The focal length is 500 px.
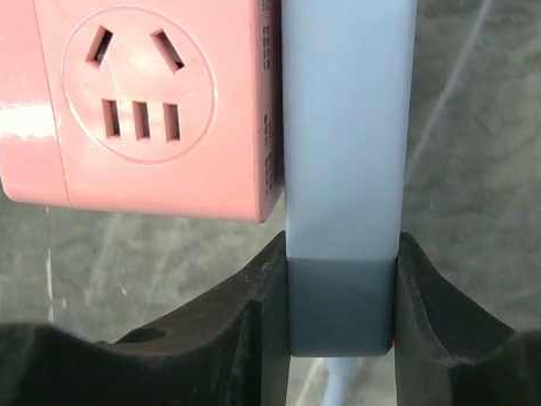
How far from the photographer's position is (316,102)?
0.11m

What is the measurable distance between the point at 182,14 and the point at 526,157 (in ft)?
0.35

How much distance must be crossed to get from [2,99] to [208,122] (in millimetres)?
43

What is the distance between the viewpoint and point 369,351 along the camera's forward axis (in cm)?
12.8

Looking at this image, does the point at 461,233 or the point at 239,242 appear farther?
the point at 239,242

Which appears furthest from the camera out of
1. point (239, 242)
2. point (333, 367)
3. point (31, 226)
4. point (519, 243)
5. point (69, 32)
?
point (31, 226)

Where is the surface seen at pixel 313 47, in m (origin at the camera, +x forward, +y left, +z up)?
(0.102, -0.009, 0.032)

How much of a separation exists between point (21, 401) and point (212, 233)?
0.551 ft

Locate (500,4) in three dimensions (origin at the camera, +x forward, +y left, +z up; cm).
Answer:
(13.9, -6.9, 6.0)

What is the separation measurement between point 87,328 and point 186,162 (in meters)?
0.16

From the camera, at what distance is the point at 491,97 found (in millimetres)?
144

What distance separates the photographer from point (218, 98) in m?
0.10

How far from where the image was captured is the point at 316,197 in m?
0.12

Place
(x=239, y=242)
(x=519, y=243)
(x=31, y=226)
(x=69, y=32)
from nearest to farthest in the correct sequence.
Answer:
(x=69, y=32), (x=519, y=243), (x=239, y=242), (x=31, y=226)

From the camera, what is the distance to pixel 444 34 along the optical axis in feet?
0.49

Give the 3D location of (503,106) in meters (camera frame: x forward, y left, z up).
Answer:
(0.143, -0.071, 0.030)

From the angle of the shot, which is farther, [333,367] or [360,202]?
[333,367]

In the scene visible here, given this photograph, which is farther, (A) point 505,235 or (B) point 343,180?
(A) point 505,235

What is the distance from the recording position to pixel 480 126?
0.15 meters

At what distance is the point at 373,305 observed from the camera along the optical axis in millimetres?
123

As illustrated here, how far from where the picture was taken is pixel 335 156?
4.34 inches

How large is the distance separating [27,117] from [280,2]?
57 mm
